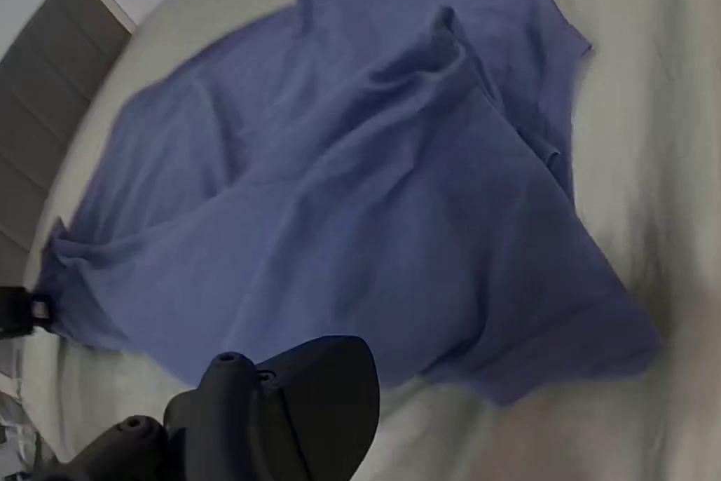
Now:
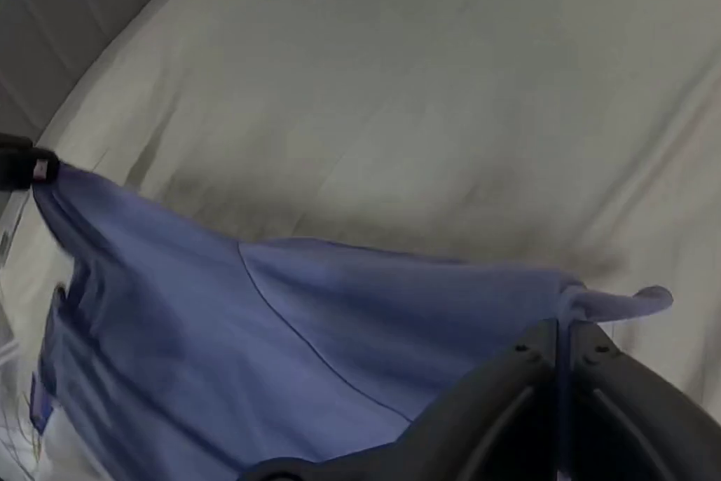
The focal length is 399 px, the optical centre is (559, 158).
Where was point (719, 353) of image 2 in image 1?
[669, 37]
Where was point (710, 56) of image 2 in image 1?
out of view
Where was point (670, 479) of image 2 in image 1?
on the gripper
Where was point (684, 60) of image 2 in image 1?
out of view
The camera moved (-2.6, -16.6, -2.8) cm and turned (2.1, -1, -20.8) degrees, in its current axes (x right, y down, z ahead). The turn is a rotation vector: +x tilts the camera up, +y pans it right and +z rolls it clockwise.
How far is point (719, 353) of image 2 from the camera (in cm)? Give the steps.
Same point in image 1: (669, 37)
Lens distortion: too large to triangulate
Depth ≈ 23.9 cm
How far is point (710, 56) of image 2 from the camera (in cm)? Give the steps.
Same point in image 1: out of view, so can't triangulate
Depth ≈ 41.7 cm
